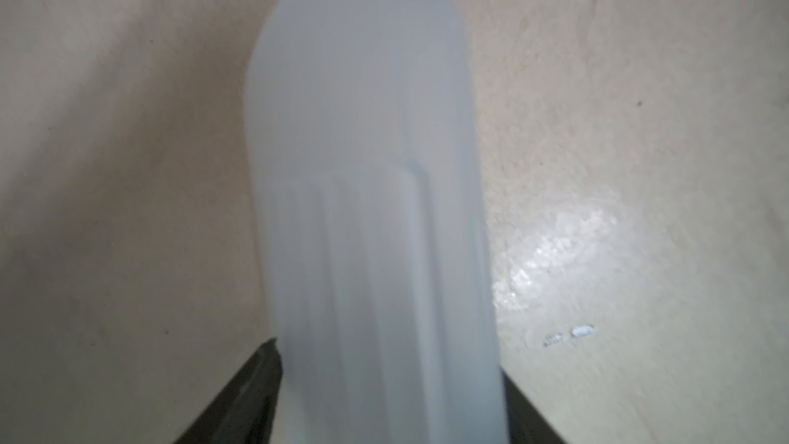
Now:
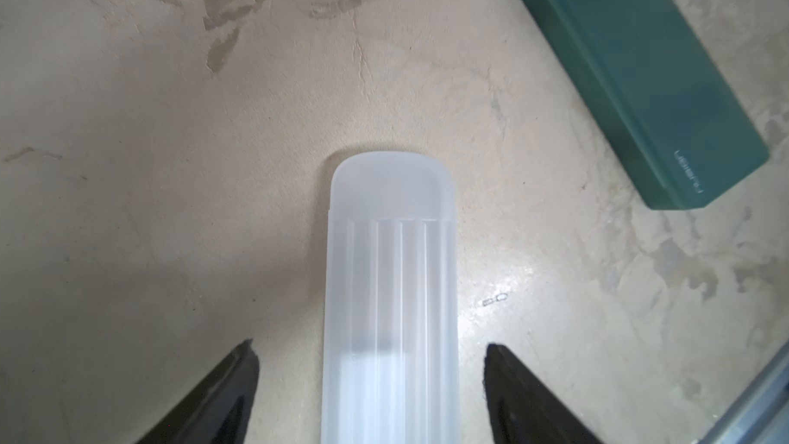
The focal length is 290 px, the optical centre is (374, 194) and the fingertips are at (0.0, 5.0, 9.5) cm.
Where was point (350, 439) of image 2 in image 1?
out of view
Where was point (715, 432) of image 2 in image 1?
out of view
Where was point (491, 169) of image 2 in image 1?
[565, 83]
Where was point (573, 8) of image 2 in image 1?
out of view
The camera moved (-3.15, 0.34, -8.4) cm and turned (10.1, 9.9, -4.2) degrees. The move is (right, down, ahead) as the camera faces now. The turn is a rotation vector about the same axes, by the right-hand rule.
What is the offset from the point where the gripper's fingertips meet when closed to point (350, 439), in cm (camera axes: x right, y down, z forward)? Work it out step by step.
Same point in image 1: out of view, so can't triangulate
Depth ≈ 16.5 cm
Right of the camera ≈ -1.3 cm
Down from the camera ≈ 13.1 cm
From the fingertips = (right, down, depth) - fingertips = (-1.3, 13.1, 16.5) - (0.0, 5.0, 9.5) = (-1.3, 8.1, 7.0) cm
If I closed now, would that point be between the fingertips? no
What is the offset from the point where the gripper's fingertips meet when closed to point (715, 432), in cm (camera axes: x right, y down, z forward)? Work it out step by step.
Same point in image 1: out of view, so can't triangulate
Depth ≈ 18.0 cm
Right of the camera ≈ 21.2 cm
Down from the camera ≈ 13.8 cm
From the fingertips = (right, down, depth) - fingertips = (21.2, 13.8, 18.0) - (0.0, 5.0, 9.5) = (21.2, 8.8, 8.5) cm
If I closed now, would that point be between the fingertips? no
